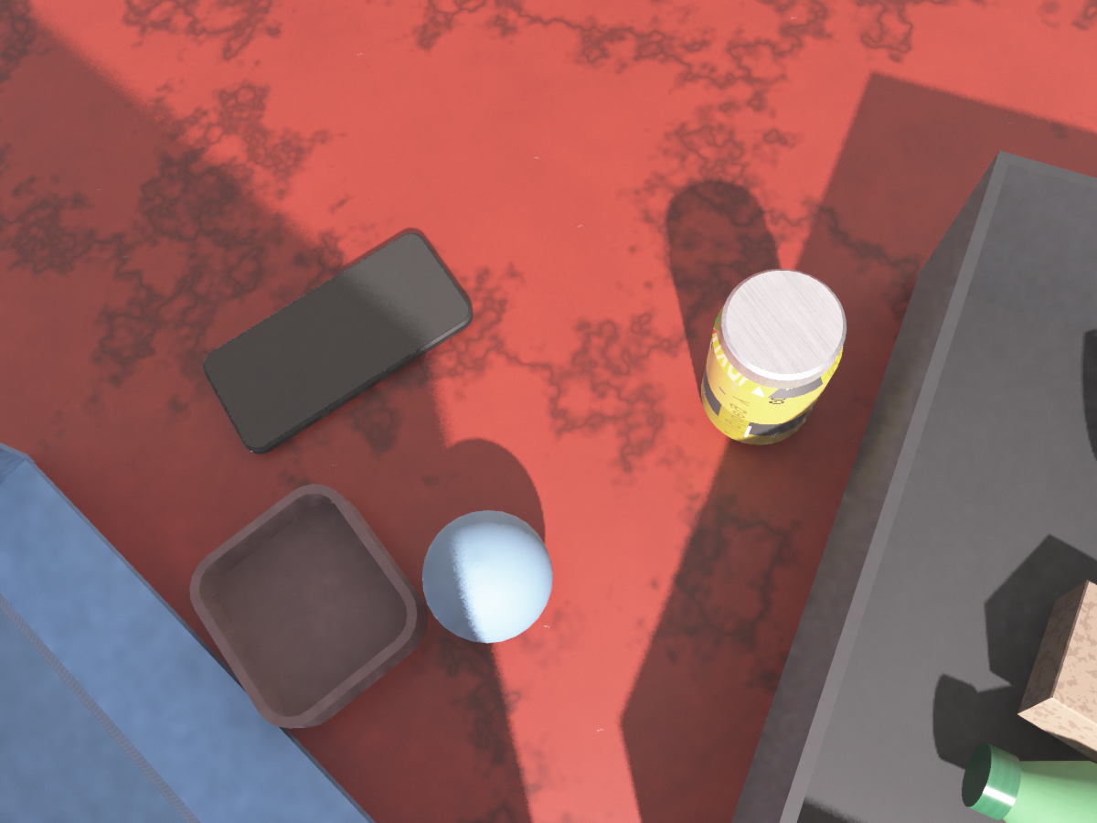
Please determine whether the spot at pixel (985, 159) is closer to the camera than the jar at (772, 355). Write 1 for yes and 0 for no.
0
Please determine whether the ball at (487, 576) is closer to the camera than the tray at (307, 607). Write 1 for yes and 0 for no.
1
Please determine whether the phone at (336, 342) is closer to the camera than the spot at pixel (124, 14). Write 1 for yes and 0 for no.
1
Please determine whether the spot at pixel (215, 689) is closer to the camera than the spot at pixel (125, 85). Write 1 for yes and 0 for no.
1
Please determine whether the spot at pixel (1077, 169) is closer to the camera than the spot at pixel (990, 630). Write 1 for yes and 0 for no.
0
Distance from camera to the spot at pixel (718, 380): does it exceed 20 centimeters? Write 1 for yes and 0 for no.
1
